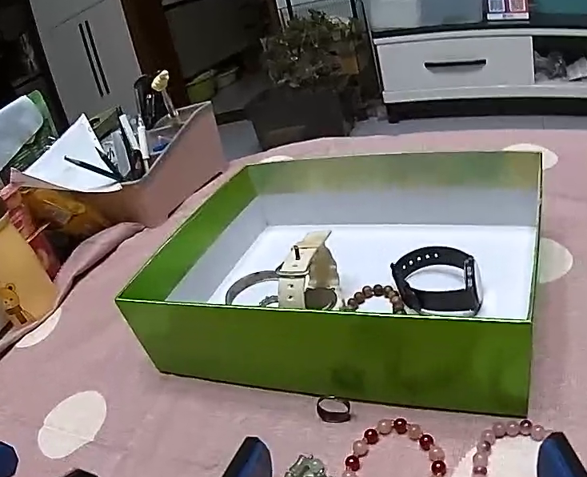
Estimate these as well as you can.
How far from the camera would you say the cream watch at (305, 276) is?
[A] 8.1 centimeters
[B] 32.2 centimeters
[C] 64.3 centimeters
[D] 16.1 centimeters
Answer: [B] 32.2 centimeters
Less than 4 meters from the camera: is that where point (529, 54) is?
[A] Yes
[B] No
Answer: [A] Yes
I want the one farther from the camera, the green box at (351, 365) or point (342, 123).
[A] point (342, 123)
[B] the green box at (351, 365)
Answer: [A] point (342, 123)
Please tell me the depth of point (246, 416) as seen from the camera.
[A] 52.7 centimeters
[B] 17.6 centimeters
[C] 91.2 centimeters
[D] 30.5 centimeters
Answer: [D] 30.5 centimeters
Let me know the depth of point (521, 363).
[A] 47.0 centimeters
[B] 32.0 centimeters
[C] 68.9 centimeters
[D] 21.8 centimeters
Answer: [D] 21.8 centimeters
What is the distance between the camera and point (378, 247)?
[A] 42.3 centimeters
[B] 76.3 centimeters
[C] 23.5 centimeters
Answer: [A] 42.3 centimeters
